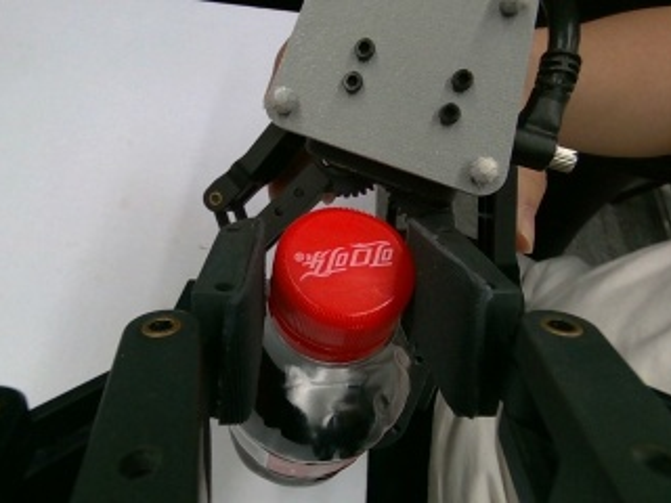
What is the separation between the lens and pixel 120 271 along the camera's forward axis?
296 millimetres

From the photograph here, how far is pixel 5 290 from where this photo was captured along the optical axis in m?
0.278

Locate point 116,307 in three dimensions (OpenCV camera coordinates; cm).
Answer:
(-14.1, 3.6, 28.4)

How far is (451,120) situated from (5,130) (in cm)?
37.2

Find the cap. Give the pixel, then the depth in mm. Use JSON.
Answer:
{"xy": [340, 275], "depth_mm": 98}

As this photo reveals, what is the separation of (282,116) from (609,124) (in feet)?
0.961

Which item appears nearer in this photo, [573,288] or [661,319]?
[661,319]

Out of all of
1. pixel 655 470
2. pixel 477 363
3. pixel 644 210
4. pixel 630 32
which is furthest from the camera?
pixel 644 210

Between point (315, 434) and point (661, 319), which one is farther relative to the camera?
point (661, 319)

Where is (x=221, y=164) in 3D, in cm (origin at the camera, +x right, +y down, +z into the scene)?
(-9.0, -6.8, 35.1)

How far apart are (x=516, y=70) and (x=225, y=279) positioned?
79mm

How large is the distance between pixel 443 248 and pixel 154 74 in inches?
14.85

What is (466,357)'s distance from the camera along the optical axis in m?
0.083

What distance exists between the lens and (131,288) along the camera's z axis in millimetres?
292

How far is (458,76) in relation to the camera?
0.103 m

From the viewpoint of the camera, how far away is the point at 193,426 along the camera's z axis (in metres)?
0.054

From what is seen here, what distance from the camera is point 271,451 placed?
0.123 m

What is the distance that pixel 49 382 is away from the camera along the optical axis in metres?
0.256
